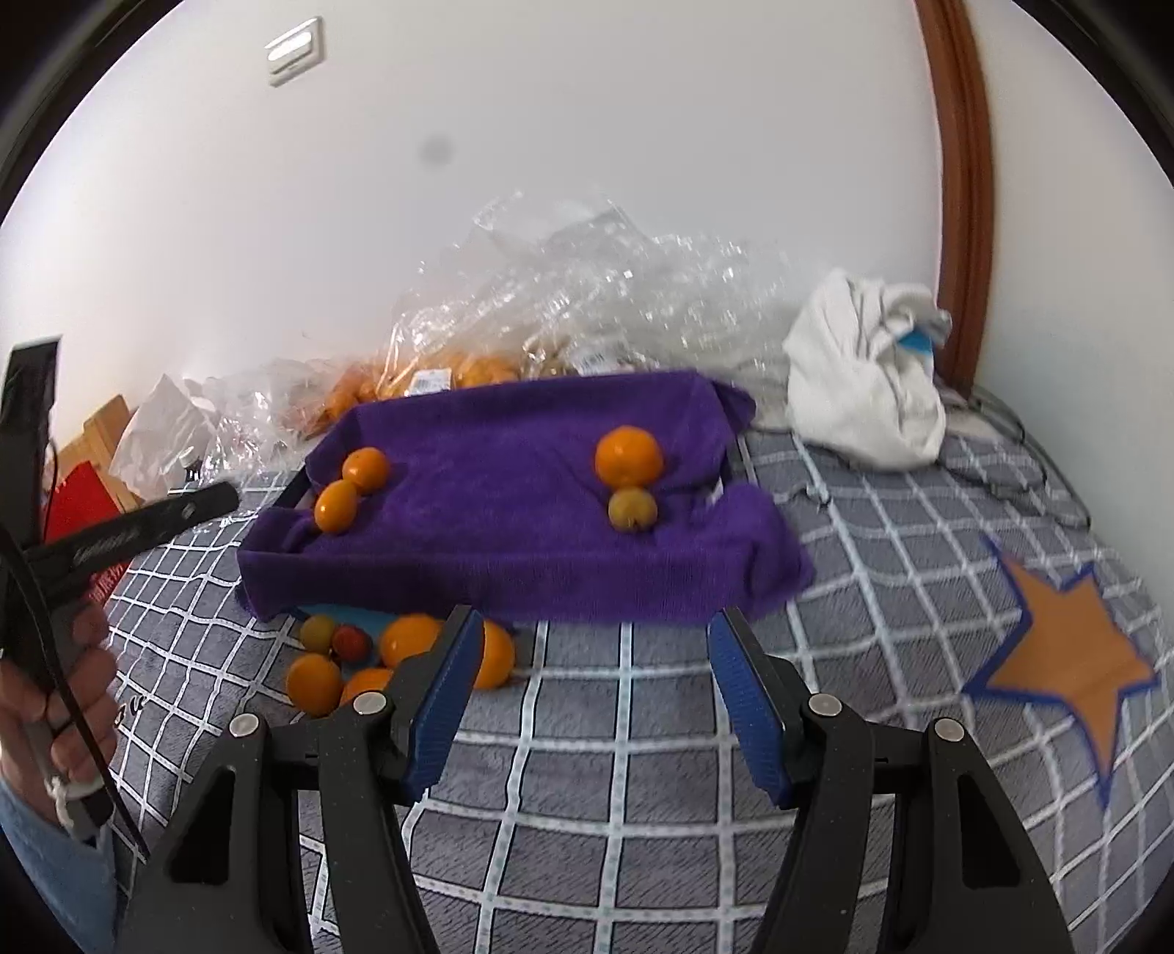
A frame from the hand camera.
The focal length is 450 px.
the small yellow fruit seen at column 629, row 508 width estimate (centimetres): 2.8
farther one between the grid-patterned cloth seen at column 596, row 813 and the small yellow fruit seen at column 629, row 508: small yellow fruit
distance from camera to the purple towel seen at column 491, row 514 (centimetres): 29.4
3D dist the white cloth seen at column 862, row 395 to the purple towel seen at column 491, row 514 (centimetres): 26.2
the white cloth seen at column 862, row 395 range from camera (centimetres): 25.9
